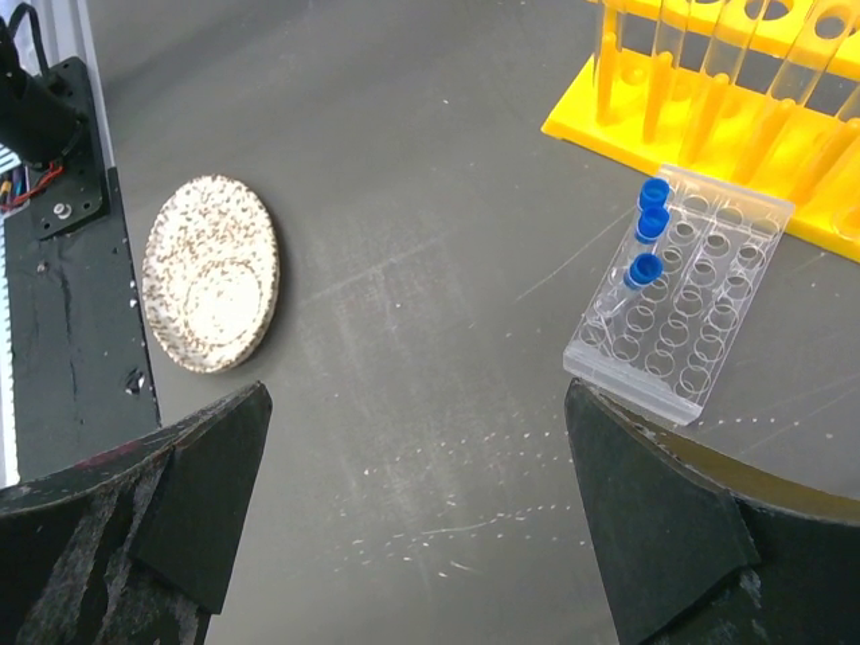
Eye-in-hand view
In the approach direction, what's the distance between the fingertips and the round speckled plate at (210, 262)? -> Around 21.8cm to go.
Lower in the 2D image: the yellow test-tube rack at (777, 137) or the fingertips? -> The fingertips are lower in the 2D image.
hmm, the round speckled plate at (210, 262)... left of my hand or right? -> That's left.
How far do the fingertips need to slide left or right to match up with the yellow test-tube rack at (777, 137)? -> Approximately 19.0cm to the right.
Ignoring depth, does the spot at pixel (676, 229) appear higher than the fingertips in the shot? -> Yes.
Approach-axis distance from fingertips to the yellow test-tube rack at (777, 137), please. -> Close to 17.5cm.
